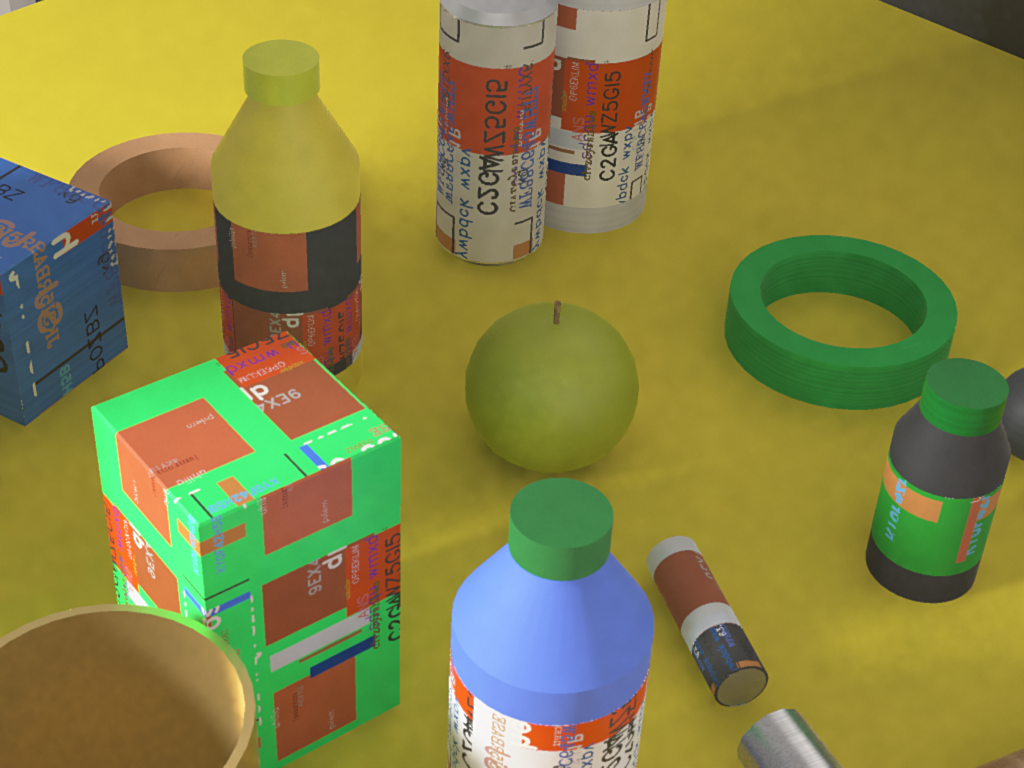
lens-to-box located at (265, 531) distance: 536 mm
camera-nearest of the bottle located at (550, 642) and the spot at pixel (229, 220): the bottle located at (550, 642)
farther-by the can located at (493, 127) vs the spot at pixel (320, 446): 252 mm
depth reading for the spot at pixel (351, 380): 766 mm
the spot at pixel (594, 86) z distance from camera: 825 mm
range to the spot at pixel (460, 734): 544 mm
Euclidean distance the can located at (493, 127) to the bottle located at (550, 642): 349 mm
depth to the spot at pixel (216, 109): 957 mm
